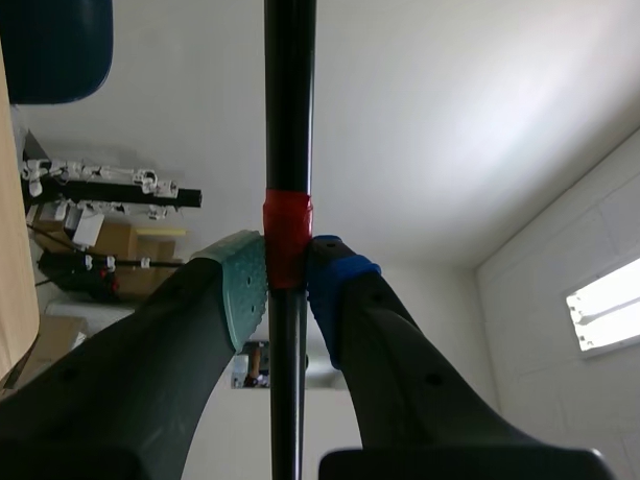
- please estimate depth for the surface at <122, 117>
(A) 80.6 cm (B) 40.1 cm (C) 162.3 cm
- C
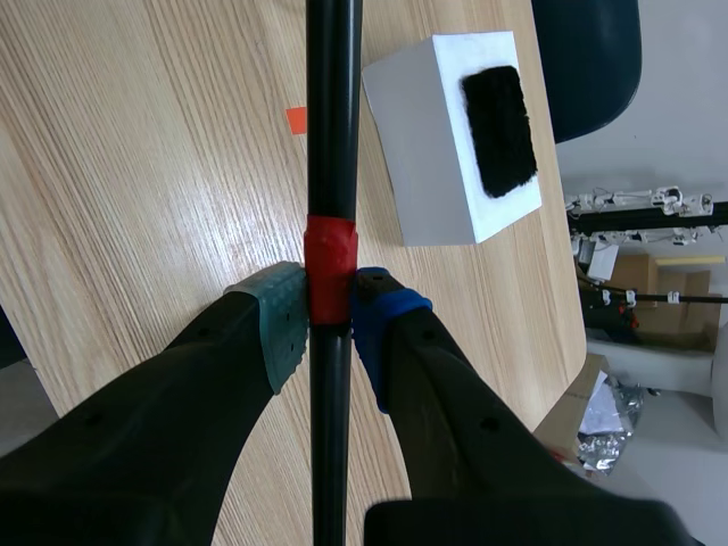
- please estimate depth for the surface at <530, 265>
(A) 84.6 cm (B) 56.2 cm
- B
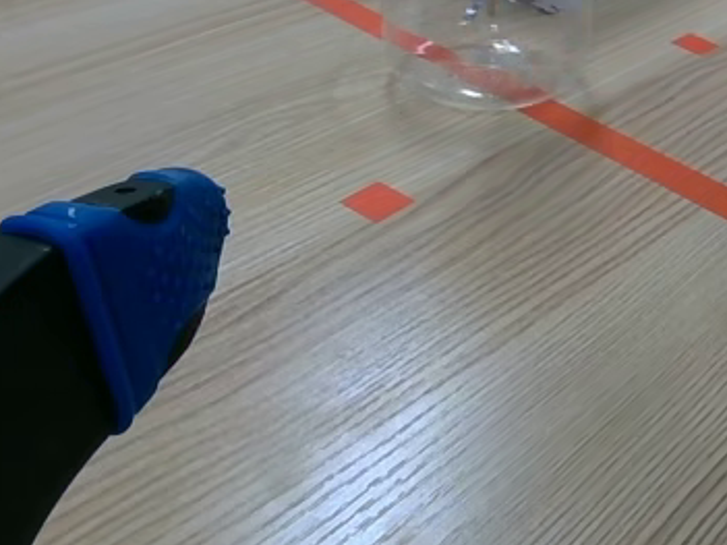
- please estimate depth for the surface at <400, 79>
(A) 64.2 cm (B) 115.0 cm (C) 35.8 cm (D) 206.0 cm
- C
